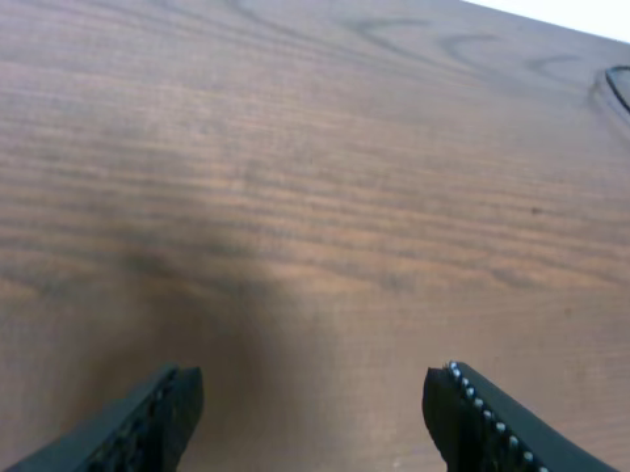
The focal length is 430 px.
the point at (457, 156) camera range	32.1 centimeters.
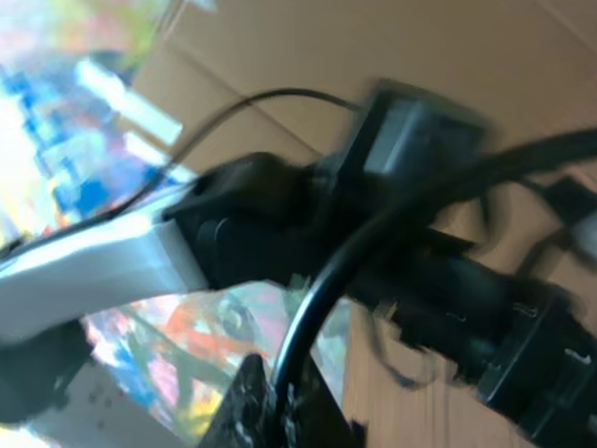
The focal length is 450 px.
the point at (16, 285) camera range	26.9 centimeters.
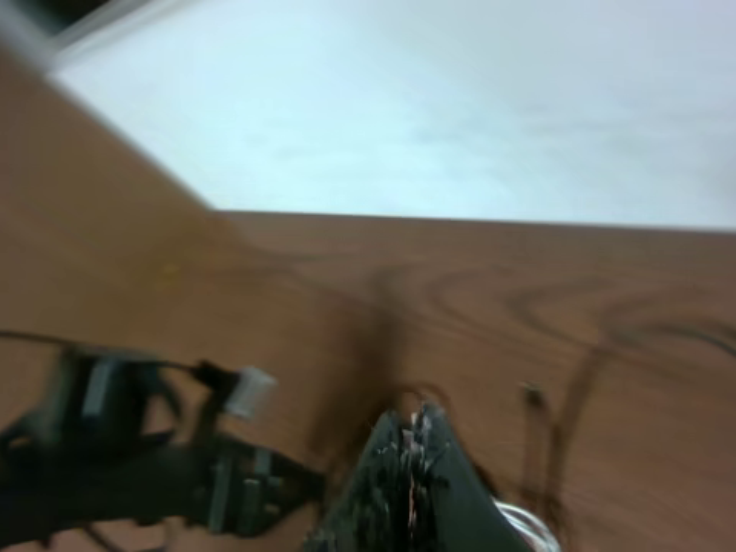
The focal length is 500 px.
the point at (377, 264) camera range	66.9 centimeters.
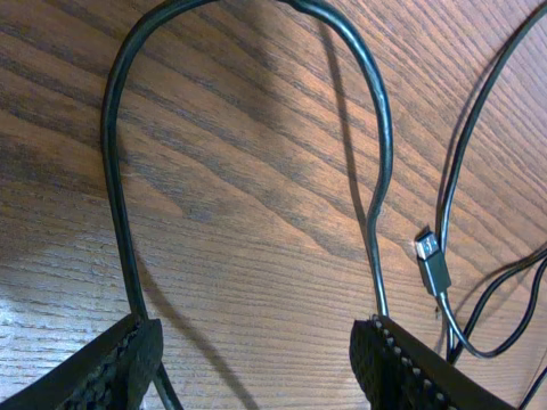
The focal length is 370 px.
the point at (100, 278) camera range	12.6 centimeters.
